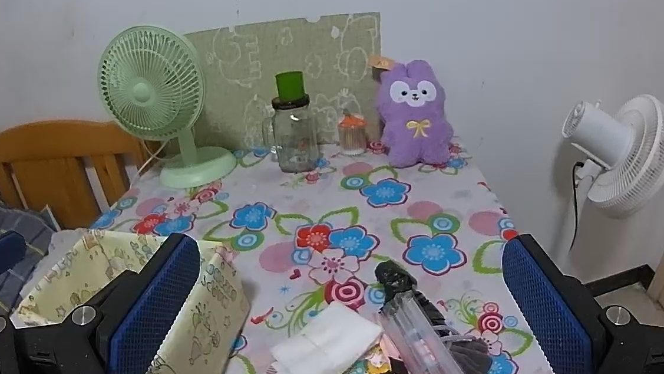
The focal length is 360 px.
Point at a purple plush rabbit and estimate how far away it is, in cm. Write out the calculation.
Pixel: (411, 97)
Opposite edges: (383, 119), (444, 109)
Size in the image = sqrt((444 - 383)**2 + (119 - 109)**2) = 62 px
True size ~ 11.9 cm
Depth = focal length * true size / size in the image = 360 * 11.9 / 62 = 69.1 cm
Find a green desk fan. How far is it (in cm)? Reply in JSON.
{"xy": [152, 87], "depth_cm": 54.4}
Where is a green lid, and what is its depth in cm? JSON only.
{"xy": [290, 84], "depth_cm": 64.9}
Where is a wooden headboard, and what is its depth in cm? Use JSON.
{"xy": [41, 156], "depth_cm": 80.1}
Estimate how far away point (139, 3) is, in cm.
70.5
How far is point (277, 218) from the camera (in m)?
0.542
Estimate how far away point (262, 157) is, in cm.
77.2
